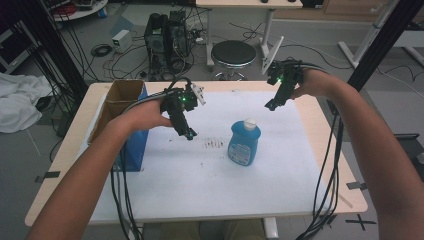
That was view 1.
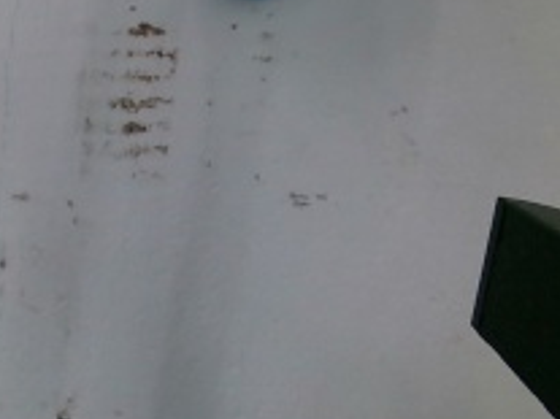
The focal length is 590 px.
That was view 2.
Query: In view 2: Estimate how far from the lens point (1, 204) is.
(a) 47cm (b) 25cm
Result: (b)
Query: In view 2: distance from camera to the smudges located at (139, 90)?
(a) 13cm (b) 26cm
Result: (b)
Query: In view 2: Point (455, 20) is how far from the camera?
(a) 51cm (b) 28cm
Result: (b)
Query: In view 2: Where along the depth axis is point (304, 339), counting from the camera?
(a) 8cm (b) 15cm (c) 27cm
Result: (c)
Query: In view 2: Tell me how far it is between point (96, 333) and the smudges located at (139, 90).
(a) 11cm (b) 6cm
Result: (a)
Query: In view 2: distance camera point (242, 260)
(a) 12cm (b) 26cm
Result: (b)
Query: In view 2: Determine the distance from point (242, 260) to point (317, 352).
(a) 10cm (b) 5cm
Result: (b)
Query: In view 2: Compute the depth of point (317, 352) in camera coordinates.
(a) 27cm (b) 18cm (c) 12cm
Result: (a)
